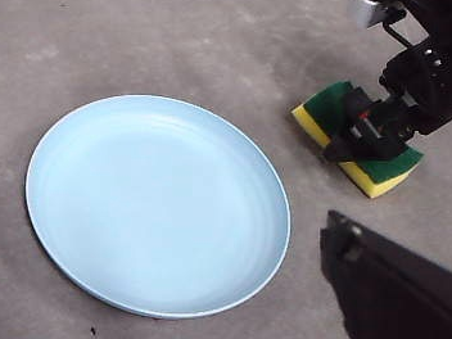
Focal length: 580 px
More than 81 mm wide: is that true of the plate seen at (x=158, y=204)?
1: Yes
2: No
1
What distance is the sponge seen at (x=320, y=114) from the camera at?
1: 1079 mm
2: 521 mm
2
